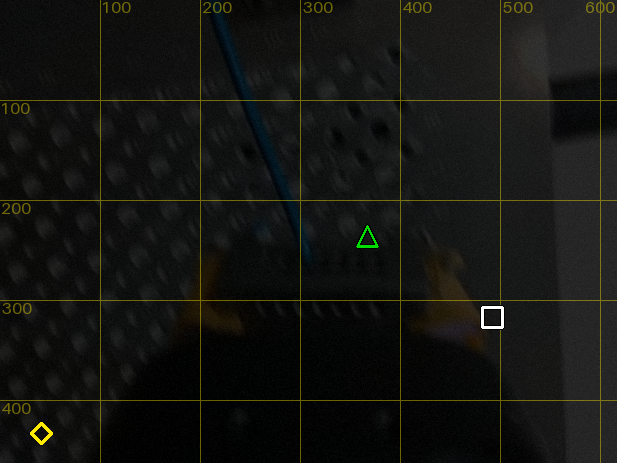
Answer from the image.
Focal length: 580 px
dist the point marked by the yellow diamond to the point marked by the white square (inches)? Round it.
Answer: 10 inches
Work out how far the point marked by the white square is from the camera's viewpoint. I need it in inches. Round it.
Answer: 12 inches
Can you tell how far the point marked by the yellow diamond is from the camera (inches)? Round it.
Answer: 12 inches
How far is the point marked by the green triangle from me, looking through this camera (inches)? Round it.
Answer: 11 inches
